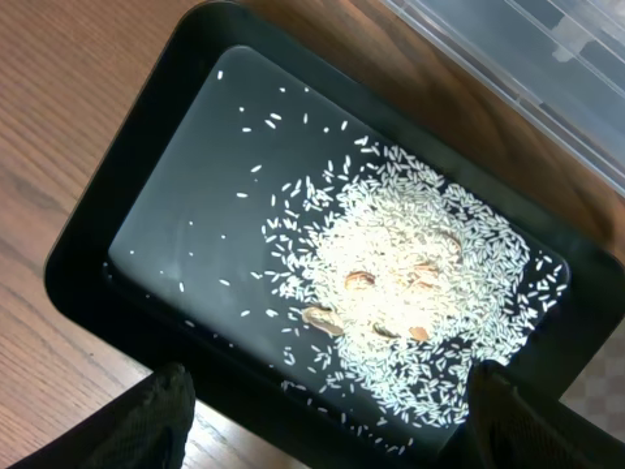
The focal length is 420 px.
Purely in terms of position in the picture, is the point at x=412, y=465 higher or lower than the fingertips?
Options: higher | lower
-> lower
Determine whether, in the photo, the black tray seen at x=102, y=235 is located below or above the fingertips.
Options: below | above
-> above
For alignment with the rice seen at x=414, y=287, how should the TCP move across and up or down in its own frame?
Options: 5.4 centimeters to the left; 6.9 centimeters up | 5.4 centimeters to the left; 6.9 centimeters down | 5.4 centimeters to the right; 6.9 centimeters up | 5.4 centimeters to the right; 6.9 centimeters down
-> 5.4 centimeters to the right; 6.9 centimeters down
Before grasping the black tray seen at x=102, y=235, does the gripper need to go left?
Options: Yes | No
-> Yes
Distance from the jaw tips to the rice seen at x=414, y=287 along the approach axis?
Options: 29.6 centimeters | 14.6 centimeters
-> 14.6 centimeters
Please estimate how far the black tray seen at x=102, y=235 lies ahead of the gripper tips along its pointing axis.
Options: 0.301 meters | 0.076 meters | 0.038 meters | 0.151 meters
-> 0.151 meters
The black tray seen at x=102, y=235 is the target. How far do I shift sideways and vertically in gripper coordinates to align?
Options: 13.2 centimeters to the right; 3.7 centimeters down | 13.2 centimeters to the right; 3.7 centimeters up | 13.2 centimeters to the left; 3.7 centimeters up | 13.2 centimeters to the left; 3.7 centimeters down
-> 13.2 centimeters to the left; 3.7 centimeters down
